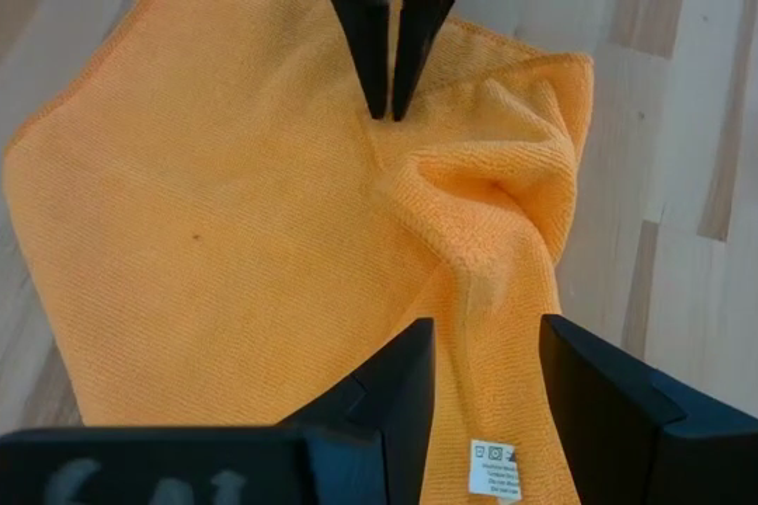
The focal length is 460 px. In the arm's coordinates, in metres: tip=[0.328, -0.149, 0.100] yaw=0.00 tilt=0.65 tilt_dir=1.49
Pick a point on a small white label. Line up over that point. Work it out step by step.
Small white label: pixel (493, 470)
Going straight down, the gripper lands at: (452, 363)
Gap right in the image ≈ 0.017 m
Gap up in the image ≈ -0.045 m
Image right, in the arm's axes = (cos(yaw), sin(yaw)) = (cos(0.00), sin(0.00)) = (1.000, 0.000)
Image up, in the arm's axes = (-sin(yaw), cos(yaw)) = (0.000, 1.000)
Move = gap right × image right + gap up × image up = 0.017 × (1.000, 0.000) + (-0.045) × (0.000, 1.000) = (0.017, -0.045) m
Goal = tip + move = (0.328, -0.149) + (0.017, -0.045) = (0.345, -0.194) m
Length of the move = √(0.017² + (-0.045)²) = 0.048 m
Lined up already (within 0.02 m)? 0.048 ≥ 0.02, so no
